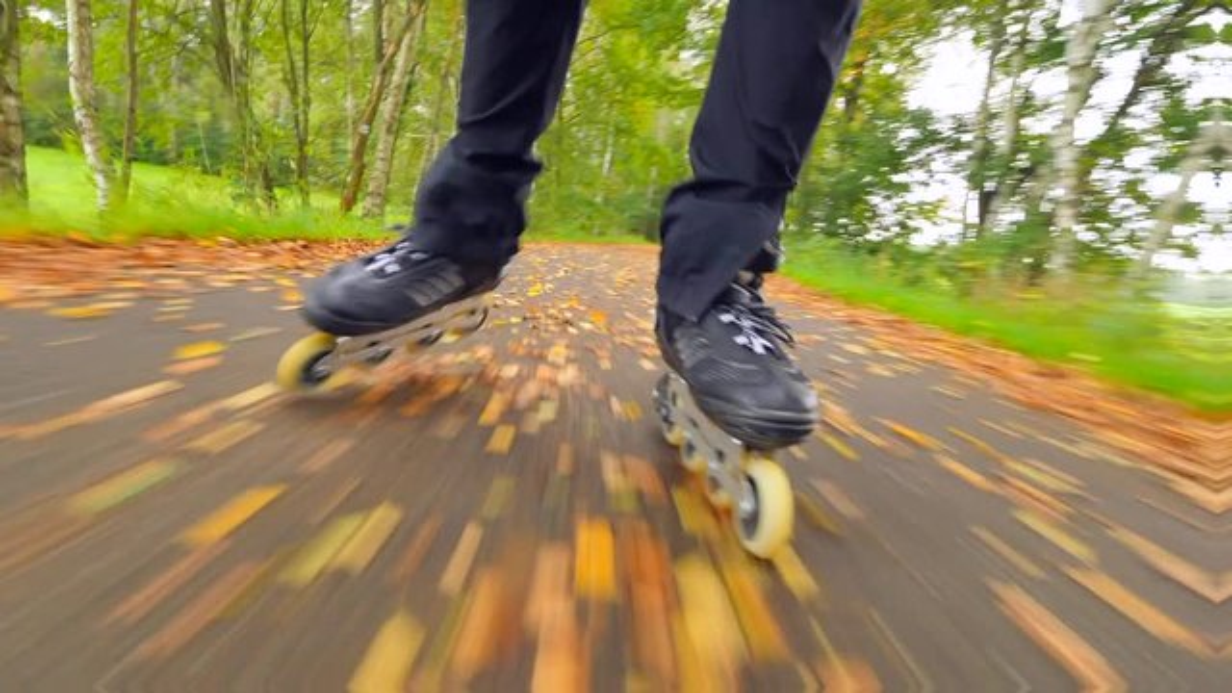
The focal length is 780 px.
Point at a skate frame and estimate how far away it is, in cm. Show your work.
Location: (407, 333)
Opposite edges: (314, 366), (489, 303)
Span in pixels = √((489 − 314)² + (366 − 303)²) = 186 px
True span ≈ 19.0 cm
Distance = focal length × true span / span in pixels = 780 × 19.0 / 186 = 79.7 cm
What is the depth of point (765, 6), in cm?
62.5
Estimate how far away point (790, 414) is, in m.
0.556
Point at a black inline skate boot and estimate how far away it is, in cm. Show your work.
Location: (736, 409)
Opposite edges: (718, 297), (765, 557)
Span in pixels = √((765 − 718)² + (557 − 297)²) = 264 px
True span ≈ 20.0 cm
Distance = focal length × true span / span in pixels = 780 × 20.0 / 264 = 59.1 cm
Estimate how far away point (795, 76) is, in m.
0.632
